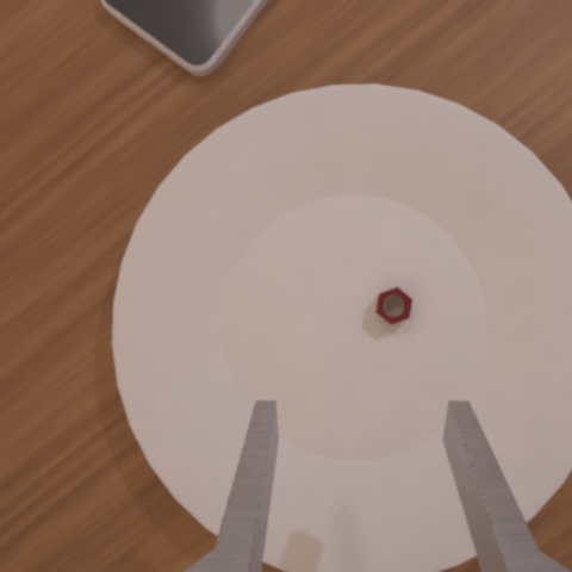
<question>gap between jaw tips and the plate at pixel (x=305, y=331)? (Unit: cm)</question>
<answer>8.5 cm</answer>
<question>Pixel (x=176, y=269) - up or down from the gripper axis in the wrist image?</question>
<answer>up</answer>
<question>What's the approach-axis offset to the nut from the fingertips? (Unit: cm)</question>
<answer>7.9 cm</answer>
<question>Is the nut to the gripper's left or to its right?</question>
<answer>right</answer>
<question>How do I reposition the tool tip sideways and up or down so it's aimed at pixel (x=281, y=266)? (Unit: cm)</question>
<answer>left 3.5 cm and up 1.2 cm</answer>
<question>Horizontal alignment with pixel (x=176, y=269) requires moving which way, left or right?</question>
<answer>left</answer>
